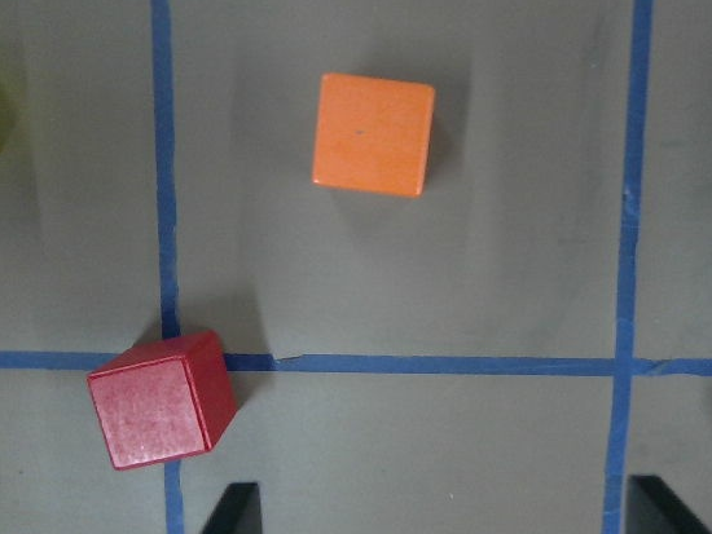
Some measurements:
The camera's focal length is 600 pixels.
[request] How much lateral travel brings the tool tip in line with the red block?
[reply] 4.7 inches to the left
[request] What is the depth gap between the gripper fingertips and the red block, along the approach direction only?
[reply] approximately 4.6 inches
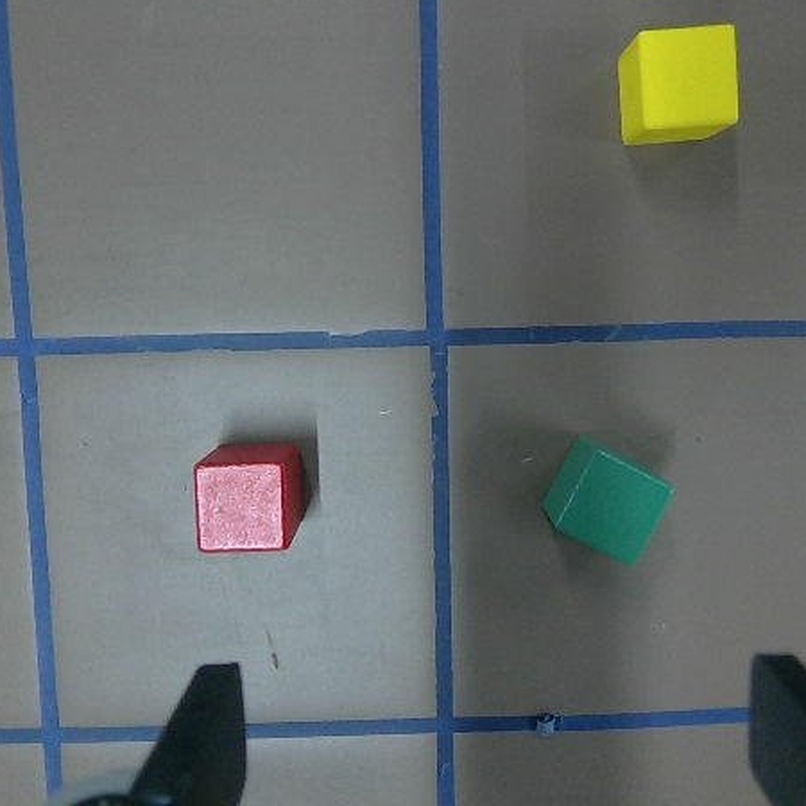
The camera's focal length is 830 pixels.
[request] How much lateral travel brings the tool tip in line with the red block?
[reply] 4.3 inches to the left
[request] What is the depth gap between the gripper fingertips and the red block, along the approach direction only?
[reply] approximately 10.9 inches
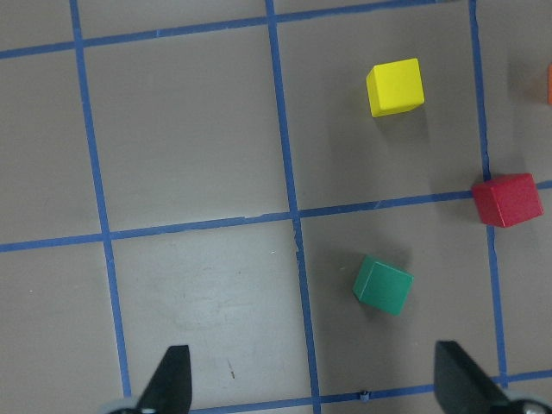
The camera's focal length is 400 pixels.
[request] How much lateral travel brings the tool tip in line with the red block seen at (506, 200)?
[reply] 9.5 inches to the right
[request] What is the depth gap between the gripper fingertips and the red block seen at (506, 200), along the approach direction only?
[reply] approximately 11.6 inches
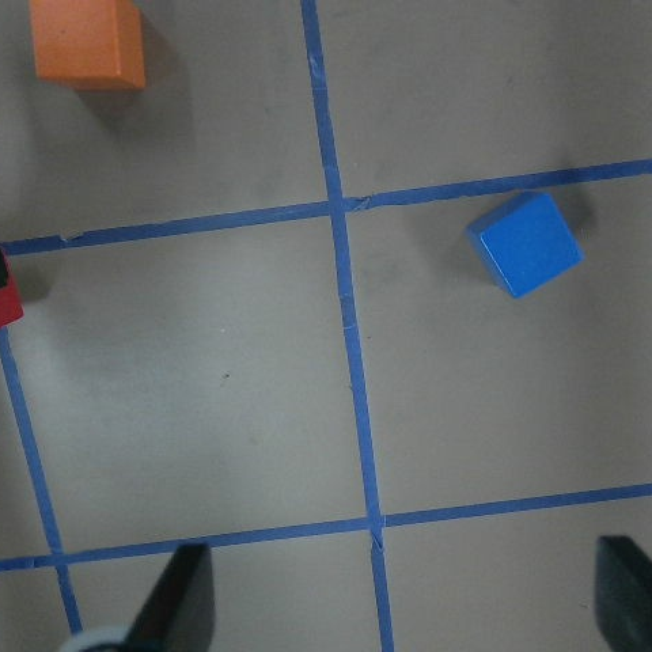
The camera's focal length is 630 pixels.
[request] How much lateral travel brings the tool tip in line with the blue block?
[reply] 3.6 inches to the right
[request] What is the depth gap between the gripper fingertips and the blue block, along the approach direction only?
[reply] approximately 9.4 inches
